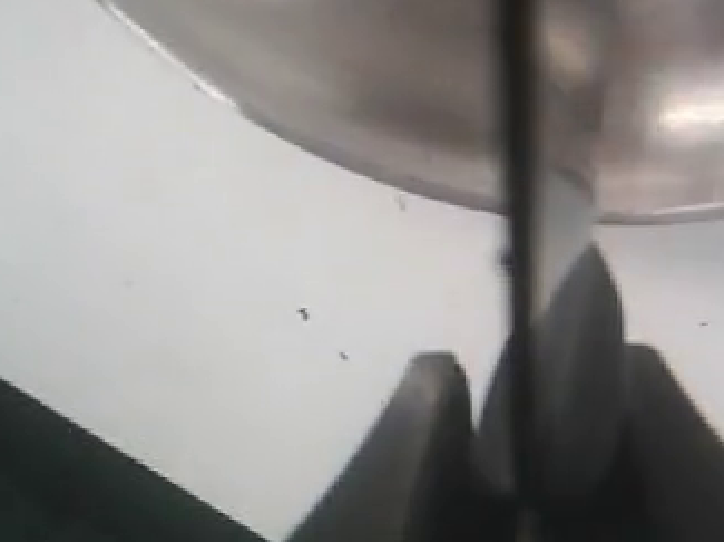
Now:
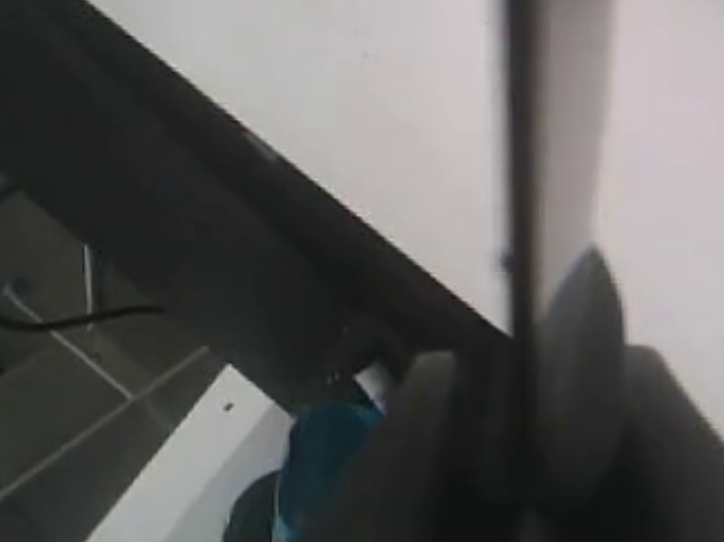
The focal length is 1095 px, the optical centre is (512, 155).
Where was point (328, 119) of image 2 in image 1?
[73, 345]
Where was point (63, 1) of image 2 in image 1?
out of view
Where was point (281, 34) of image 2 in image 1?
[16, 262]
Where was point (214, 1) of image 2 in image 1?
out of view
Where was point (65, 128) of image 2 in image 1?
out of view
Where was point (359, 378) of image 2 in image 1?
out of view
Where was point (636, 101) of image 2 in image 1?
[421, 317]
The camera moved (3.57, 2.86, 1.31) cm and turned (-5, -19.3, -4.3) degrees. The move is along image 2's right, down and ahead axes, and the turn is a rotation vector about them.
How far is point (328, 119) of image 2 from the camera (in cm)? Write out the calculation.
Same point in image 1: (73, 345)
Lens distortion: small
Without the rotation = (73, 345) rotated by (5, 19.3, 4.3) degrees = (457, 220)
Shift in x = 457 − 328 = 129 px
Pixels from centre = 457 − 512 = -55 px
Depth = (focal length × move right − pixels from centre × move ahead) ÷ shift = (1095 × 3.57 − (-55) × 1.31) ÷ 129 = (3909.15 − (-72.05)) ÷ 129 = 3981.2 ÷ 129 = 30.9 cm
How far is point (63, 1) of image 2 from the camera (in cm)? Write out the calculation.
Same point in image 1: out of view, so can't triangulate
Depth ≈ 35.8 cm
